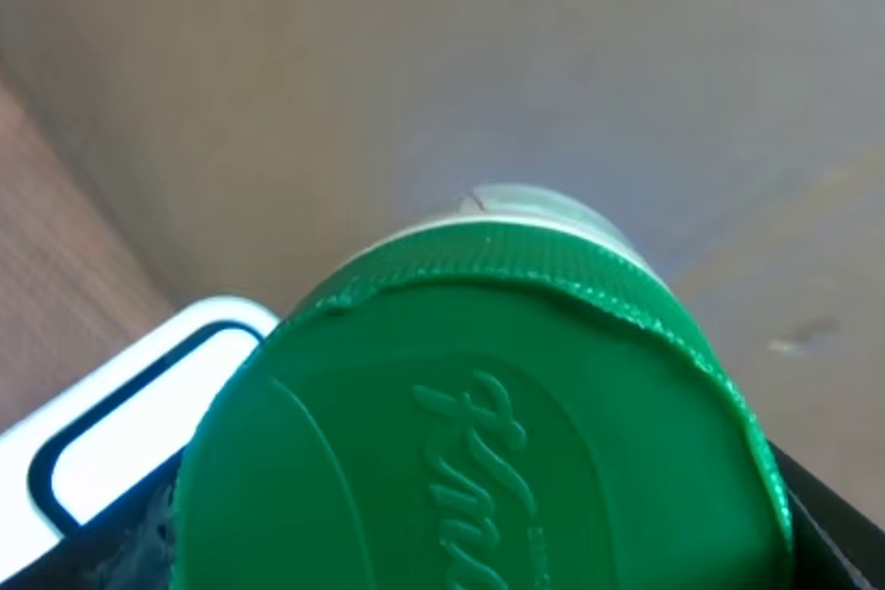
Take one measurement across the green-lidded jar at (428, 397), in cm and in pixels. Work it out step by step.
Physical span ≈ 5.2 cm
Opposite edges: (218, 397), (739, 397)
Apparent span = 739 − 218 = 521 px
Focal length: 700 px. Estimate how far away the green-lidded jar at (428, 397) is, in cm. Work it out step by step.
Distance = focal length × physical span / apparent span = 700 × 5.2 / 521 = 7.0 cm
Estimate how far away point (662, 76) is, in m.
0.22
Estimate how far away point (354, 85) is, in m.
0.27
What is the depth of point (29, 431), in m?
0.20
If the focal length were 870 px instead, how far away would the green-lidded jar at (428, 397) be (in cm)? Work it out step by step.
Distance = focal length × physical span / apparent span = 870 × 5.2 / 521 = 8.7 cm
